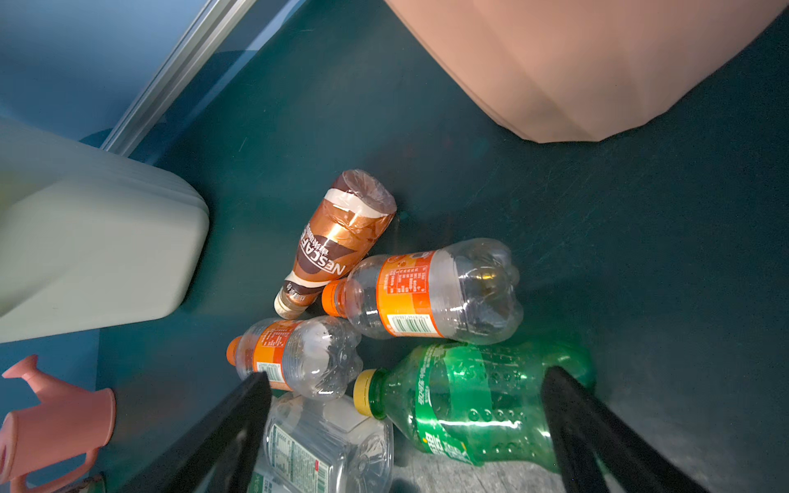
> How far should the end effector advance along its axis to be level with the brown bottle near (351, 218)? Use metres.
0.135
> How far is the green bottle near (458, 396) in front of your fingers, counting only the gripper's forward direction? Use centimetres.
3.9
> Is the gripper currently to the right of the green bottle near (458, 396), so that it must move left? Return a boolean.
False
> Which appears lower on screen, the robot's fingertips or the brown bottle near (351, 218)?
The robot's fingertips
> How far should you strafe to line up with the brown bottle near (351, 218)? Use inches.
1.2 left
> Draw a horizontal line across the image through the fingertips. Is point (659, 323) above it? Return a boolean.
True
